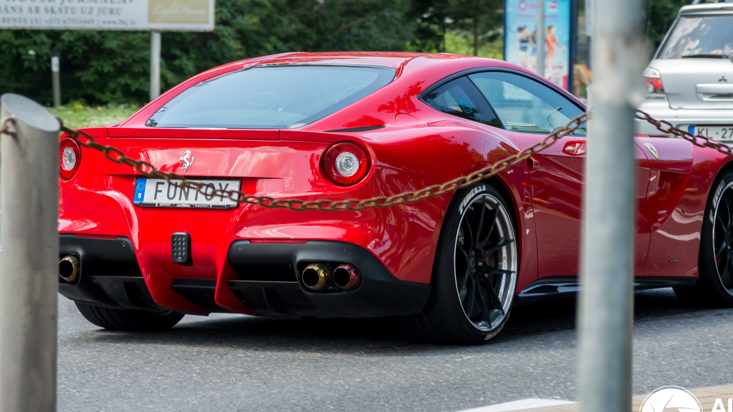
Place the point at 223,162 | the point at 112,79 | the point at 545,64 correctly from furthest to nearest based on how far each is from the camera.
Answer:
the point at 112,79
the point at 545,64
the point at 223,162

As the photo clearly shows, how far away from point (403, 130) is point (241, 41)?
54.8 m

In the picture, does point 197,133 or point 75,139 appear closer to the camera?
point 75,139

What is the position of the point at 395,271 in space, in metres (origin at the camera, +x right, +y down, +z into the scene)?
(0.12, 0.27, 9.92)

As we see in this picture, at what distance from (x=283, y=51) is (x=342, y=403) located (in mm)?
61505

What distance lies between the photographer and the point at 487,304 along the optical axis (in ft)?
36.0

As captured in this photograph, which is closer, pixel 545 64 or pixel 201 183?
pixel 201 183

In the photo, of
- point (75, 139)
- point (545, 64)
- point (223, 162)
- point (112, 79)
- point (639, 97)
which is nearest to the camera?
point (639, 97)

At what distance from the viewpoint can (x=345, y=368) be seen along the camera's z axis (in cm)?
1005

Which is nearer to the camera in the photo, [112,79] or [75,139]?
[75,139]

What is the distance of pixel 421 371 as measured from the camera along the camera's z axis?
9.92 m

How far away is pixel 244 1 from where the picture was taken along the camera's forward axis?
207 ft

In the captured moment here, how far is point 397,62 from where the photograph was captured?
38.0 ft

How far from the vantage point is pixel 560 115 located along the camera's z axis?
12.4 metres

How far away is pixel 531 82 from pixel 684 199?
121cm

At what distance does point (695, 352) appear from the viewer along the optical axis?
10905mm

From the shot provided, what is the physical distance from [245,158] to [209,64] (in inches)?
2114

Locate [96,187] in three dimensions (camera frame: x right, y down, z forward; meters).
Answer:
(-1.17, -0.08, 10.50)

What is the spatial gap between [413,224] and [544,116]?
7.66 feet

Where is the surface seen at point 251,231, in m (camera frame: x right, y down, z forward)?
(-0.47, 0.10, 9.86)

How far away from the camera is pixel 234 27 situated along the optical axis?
63.4m

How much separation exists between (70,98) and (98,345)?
4886 cm

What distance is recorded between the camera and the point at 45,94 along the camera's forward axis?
6040cm
